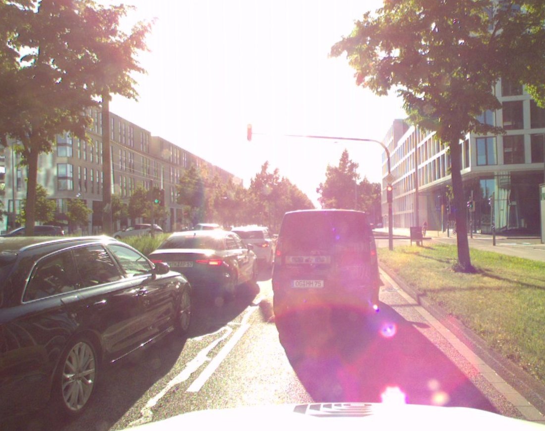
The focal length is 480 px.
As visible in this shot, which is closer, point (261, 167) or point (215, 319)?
point (215, 319)

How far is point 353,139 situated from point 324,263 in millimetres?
16742

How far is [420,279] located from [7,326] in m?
9.40

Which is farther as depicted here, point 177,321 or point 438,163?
point 438,163

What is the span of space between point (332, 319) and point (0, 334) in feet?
16.9

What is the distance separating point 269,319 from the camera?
7763mm

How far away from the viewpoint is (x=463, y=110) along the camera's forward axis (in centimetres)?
1273

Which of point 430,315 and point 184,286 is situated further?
point 430,315

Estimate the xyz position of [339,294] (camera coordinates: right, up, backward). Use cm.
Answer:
(109, -122, -741)

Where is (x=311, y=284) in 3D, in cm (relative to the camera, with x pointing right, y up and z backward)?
(68, -109, -762)

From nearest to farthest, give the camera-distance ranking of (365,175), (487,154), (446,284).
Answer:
(446,284) < (487,154) < (365,175)

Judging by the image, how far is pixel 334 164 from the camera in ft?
229

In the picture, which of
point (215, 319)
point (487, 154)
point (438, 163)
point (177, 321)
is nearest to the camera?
point (177, 321)

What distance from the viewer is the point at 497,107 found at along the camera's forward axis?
12769 millimetres

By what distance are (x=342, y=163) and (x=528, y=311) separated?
2457 inches

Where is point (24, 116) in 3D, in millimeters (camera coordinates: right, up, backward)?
(-6021, 2409, -12785)

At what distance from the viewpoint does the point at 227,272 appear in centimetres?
958

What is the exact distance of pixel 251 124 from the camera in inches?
932

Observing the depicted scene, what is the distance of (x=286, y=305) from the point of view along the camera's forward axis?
7982 mm

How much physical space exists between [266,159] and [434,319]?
6395 cm

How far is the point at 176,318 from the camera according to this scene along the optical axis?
21.9 feet

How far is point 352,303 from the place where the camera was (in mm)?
7568

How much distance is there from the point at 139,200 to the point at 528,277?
76713mm
